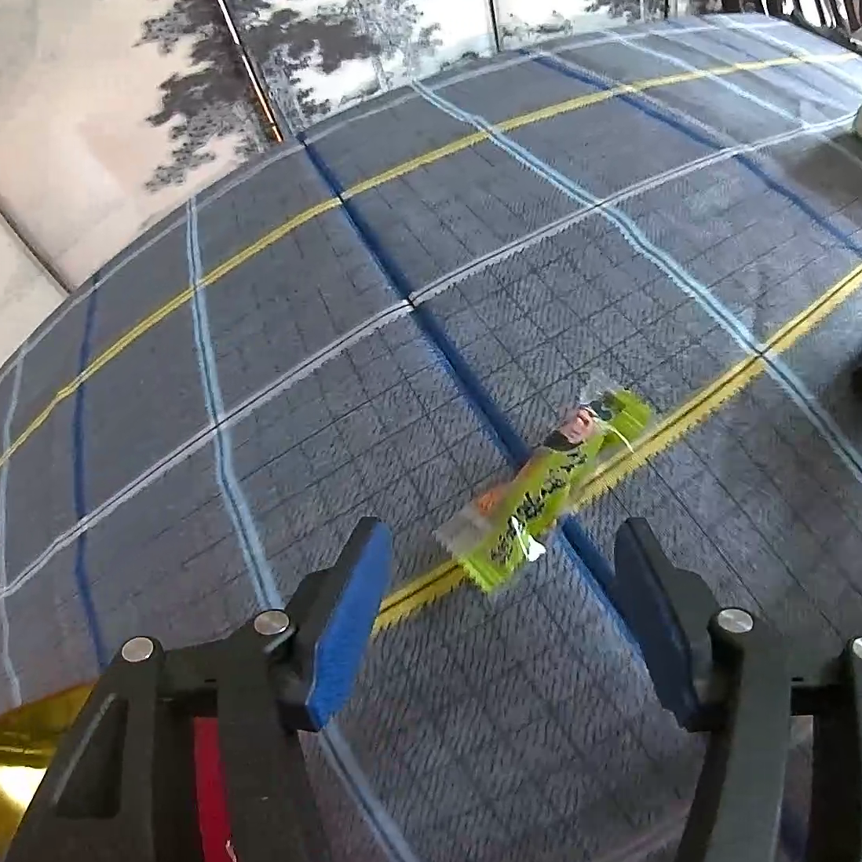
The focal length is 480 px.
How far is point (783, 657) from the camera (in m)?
0.062
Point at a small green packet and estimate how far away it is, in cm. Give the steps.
Location: (491, 537)
Edges: (463, 567), (637, 395)
Apparent span = √((637 - 463)² + (567 - 395)²) = 245 px
Real span ≈ 7.7 cm
Depth = focal length · real span / apparent span = 480 · 7.7 / 245 = 15.1 cm
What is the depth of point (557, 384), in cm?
17.7
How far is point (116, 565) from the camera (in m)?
0.157
